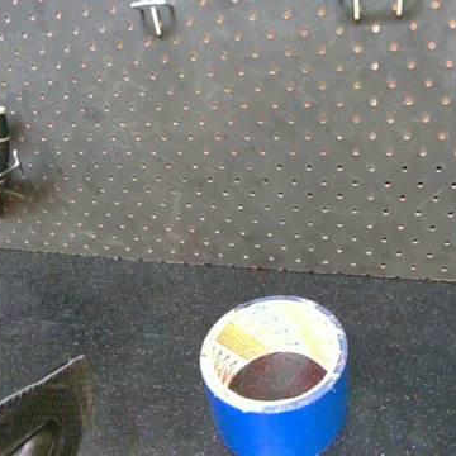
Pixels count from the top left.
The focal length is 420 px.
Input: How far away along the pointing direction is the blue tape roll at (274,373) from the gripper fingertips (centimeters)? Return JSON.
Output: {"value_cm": 13.7}
